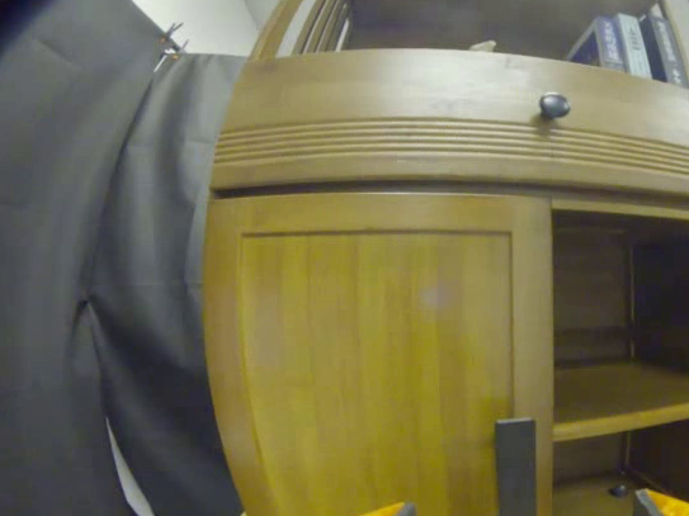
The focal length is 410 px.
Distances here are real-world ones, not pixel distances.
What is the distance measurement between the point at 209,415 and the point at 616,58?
107.8cm

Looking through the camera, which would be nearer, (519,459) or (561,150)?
(519,459)

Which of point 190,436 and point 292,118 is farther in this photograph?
point 190,436

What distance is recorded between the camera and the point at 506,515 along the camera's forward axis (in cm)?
25.0

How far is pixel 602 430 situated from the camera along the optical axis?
283 millimetres

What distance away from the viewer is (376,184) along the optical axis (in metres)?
0.328

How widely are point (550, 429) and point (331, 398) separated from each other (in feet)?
0.612

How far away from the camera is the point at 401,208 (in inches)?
12.57

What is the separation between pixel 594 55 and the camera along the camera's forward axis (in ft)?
1.636

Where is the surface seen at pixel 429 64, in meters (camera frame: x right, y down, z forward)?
(0.059, -0.206, 0.338)

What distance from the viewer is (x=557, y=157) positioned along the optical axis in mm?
304

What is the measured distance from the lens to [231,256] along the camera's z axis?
0.334 metres

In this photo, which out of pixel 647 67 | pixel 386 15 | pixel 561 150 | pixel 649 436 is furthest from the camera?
pixel 386 15

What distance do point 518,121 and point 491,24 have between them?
0.616m

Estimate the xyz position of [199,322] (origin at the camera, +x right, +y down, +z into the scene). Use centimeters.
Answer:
(-32.7, 14.1, 84.4)

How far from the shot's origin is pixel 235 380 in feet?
1.058

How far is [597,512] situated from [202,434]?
830 millimetres

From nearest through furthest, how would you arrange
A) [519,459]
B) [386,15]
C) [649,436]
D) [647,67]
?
[519,459], [647,67], [649,436], [386,15]

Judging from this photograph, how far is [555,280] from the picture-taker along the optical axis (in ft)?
2.099

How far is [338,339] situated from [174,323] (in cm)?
65.7

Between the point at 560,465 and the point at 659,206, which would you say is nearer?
the point at 659,206

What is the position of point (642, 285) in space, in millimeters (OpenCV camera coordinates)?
(507, 47, 559)

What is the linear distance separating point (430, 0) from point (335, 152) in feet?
2.141
